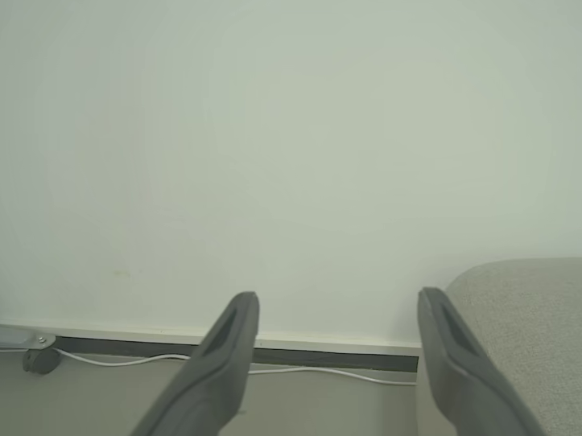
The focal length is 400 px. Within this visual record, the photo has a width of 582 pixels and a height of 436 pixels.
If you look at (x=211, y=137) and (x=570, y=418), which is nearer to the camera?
(x=570, y=418)

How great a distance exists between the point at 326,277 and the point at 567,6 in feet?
1.715

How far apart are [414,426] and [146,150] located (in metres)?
0.655

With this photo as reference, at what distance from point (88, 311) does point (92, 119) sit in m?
0.419

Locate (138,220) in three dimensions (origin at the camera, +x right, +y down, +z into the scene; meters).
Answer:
(-0.273, 0.005, 0.741)

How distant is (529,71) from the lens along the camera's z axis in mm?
522

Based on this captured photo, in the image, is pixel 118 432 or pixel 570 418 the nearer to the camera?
pixel 570 418

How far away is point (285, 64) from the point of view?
1.917 feet

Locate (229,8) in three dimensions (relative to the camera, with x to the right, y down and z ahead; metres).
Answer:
(-0.080, -0.277, 0.569)

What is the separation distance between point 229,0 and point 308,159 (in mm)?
232

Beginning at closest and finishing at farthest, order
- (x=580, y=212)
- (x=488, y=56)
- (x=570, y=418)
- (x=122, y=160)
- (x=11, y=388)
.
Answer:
1. (x=570, y=418)
2. (x=488, y=56)
3. (x=580, y=212)
4. (x=122, y=160)
5. (x=11, y=388)

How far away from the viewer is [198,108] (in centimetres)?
63.4

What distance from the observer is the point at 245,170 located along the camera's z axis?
663mm

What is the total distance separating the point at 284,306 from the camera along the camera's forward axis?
769mm

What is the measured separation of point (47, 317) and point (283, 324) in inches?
20.62

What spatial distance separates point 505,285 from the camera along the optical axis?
1.415 ft

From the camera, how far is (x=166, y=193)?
2.318ft

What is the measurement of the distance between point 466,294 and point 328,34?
385mm

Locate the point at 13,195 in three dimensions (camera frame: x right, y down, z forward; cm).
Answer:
(-50.0, -3.7, 76.6)

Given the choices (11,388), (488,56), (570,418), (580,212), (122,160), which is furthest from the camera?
(11,388)

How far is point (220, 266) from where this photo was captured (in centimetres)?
75.5

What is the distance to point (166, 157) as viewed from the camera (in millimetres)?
678
